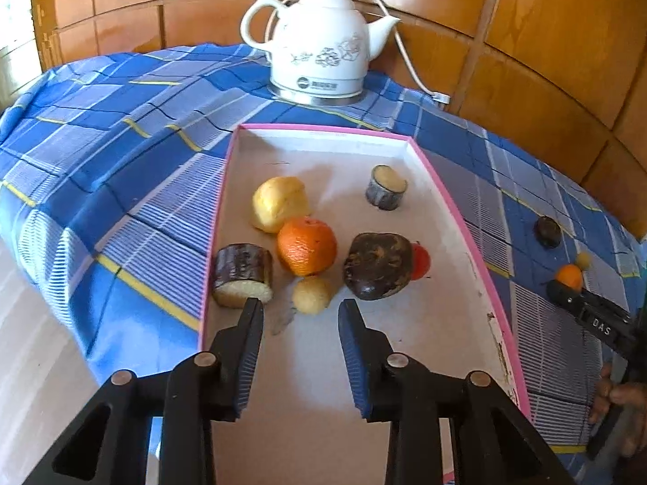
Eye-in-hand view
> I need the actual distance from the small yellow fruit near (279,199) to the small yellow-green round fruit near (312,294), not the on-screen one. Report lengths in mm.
73mm or so.
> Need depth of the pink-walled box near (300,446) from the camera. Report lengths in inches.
The camera is 4.6in from the pink-walled box near (300,446).
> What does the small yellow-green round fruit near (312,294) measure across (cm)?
Best guess: 2.3cm.
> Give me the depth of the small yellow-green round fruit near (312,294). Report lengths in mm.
The small yellow-green round fruit near (312,294) sits about 158mm away.
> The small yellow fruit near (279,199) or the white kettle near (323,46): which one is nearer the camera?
The small yellow fruit is nearer.
